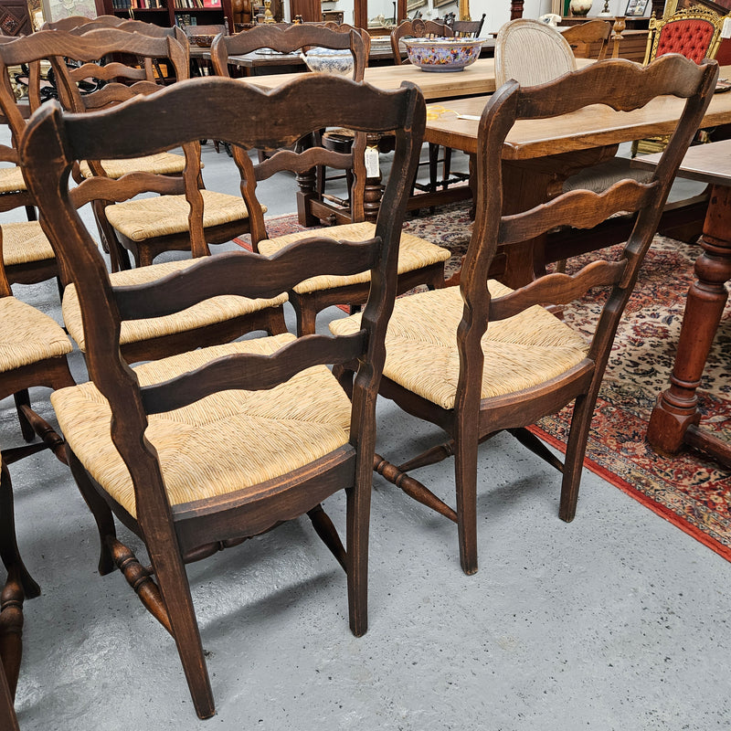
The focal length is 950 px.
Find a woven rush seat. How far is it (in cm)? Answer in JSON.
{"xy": [210, 429], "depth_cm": 167.1}
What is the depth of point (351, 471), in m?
1.66
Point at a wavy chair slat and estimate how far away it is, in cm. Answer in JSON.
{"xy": [247, 276], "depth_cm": 135.4}
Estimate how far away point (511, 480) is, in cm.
222.4
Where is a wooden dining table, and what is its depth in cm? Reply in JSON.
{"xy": [424, 80], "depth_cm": 345.1}
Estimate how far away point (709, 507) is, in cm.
209.5
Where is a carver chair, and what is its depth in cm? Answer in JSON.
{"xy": [231, 385], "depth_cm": 142.3}
